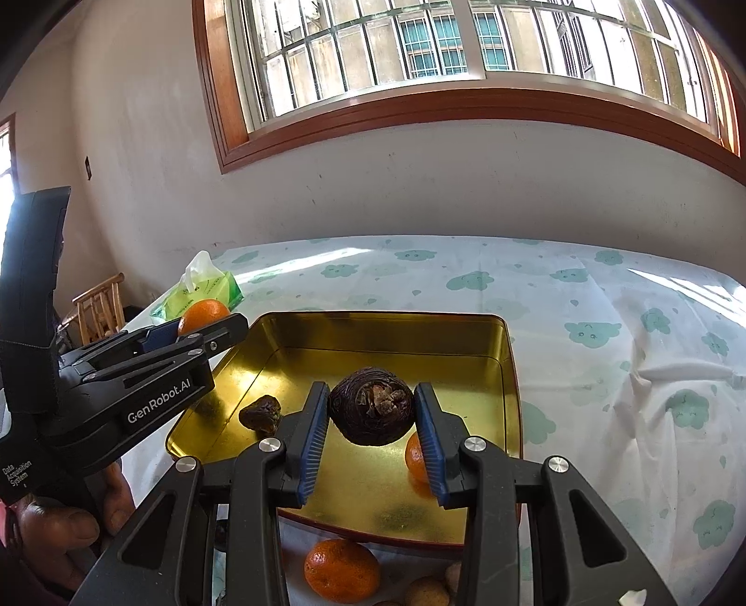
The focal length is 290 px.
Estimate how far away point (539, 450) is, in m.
0.16
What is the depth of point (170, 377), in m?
0.09
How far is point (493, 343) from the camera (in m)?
0.23
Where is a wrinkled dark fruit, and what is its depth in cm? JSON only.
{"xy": [371, 404], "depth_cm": 10.5}
